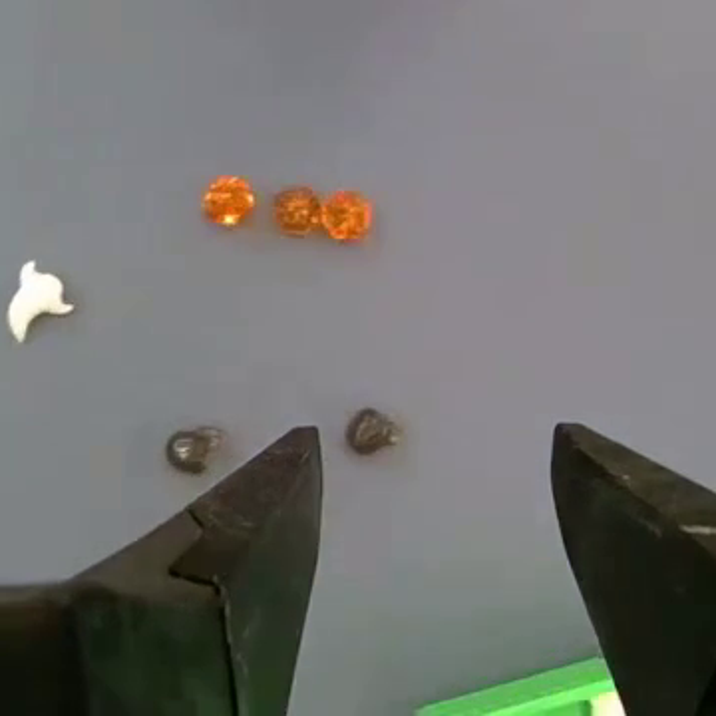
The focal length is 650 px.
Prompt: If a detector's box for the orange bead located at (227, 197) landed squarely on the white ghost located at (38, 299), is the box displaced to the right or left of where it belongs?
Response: left

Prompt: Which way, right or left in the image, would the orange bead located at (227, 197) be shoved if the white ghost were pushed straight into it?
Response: right

